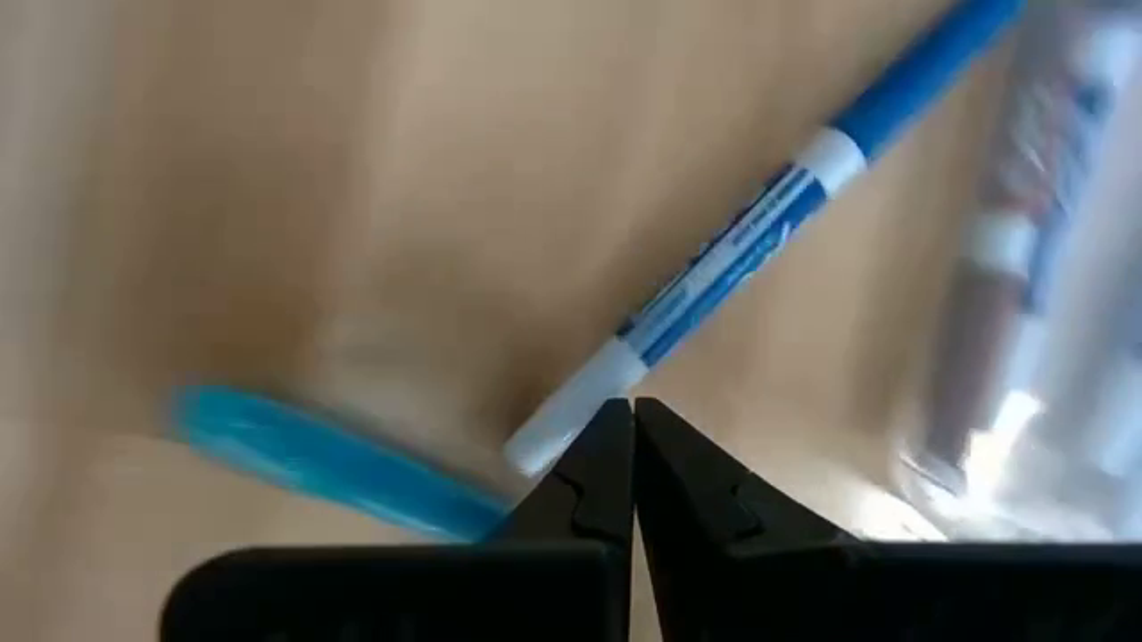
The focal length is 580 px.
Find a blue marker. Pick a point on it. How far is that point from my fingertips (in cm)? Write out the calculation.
Where the fingertips would meet: pixel (636, 421), depth ≈ 10.9 cm
Blue marker: pixel (853, 139), depth ≈ 11.5 cm
Forward = object depth - fingertip depth = 11.5 - 10.9 = 0.6 cm
Right of the fingertips ≈ 4.4 cm
Down from the fingertips ≈ -5.5 cm
Distance = √(forward² + right² + down²) = √(0.6² + 4.4² + (-5.5)²) = 7.1 cm
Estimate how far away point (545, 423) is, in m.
0.112
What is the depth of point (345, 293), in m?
0.099
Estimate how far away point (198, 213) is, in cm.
9.1
